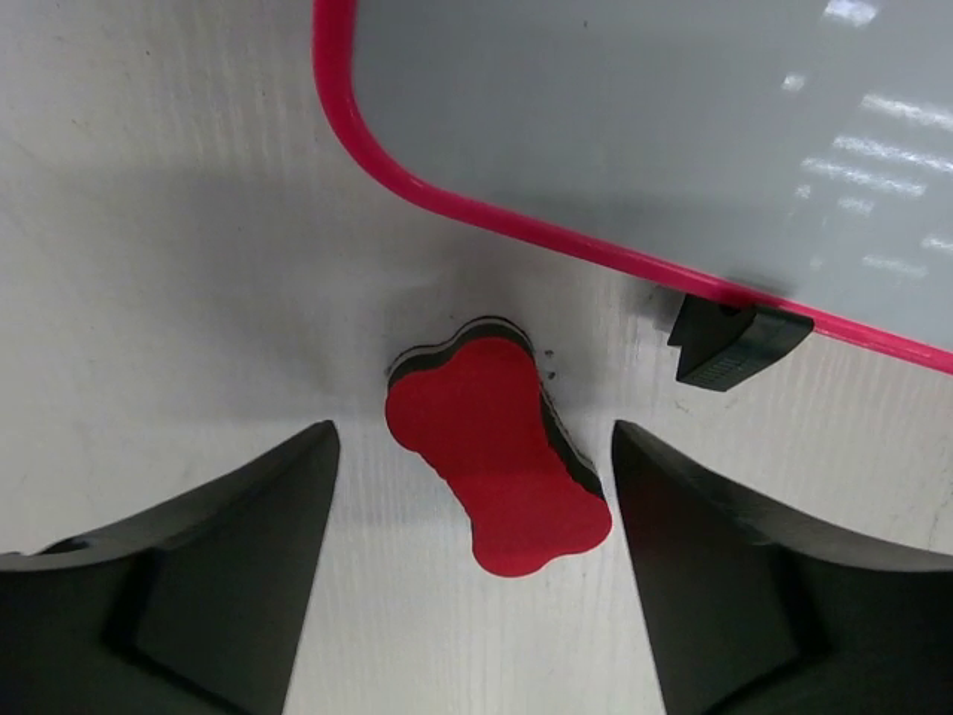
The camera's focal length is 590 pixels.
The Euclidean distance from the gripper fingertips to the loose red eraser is 8 millimeters.
